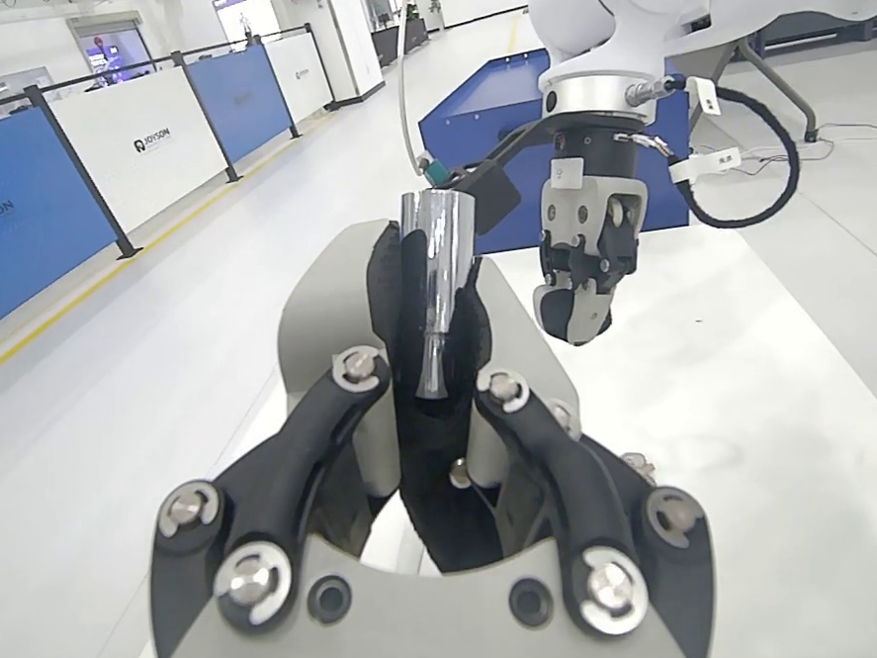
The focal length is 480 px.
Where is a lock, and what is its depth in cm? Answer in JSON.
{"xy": [440, 231], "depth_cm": 11.7}
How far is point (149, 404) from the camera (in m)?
1.720
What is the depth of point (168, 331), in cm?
219.0
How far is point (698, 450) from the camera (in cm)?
38.9
